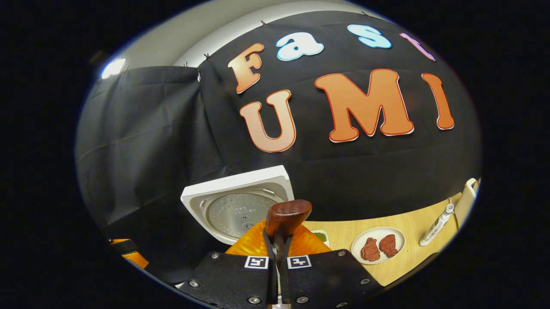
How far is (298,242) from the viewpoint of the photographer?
8.4cm

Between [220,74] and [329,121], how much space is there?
2.533 ft

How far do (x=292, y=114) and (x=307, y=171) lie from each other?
0.300 metres

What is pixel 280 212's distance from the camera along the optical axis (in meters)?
0.082

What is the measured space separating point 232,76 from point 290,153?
626 millimetres

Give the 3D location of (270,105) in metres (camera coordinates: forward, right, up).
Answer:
(0.612, -0.027, 0.279)

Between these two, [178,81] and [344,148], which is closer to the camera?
[344,148]

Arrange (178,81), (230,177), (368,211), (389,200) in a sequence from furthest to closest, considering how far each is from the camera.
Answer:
(178,81), (368,211), (389,200), (230,177)

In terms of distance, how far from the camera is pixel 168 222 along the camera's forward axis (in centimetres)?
48.6

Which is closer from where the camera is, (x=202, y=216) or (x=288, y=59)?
(x=202, y=216)

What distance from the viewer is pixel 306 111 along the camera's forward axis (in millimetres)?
537

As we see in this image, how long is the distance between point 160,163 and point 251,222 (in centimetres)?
63.0

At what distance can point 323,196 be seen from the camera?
619 millimetres

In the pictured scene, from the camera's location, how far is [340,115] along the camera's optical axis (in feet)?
1.551

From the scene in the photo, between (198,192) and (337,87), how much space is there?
58.5 centimetres

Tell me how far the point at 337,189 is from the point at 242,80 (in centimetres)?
80.0

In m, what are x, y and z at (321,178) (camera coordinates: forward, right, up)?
(0.600, 0.207, -0.107)

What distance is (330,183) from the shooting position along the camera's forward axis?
0.584 meters

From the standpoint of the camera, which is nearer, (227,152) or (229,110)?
(229,110)

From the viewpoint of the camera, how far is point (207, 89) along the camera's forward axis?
0.777 metres

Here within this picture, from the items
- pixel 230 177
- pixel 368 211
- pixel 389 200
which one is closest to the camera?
pixel 230 177

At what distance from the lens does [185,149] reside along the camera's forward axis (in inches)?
26.82

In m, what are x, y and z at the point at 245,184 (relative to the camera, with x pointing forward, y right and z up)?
(0.223, -0.050, -0.051)
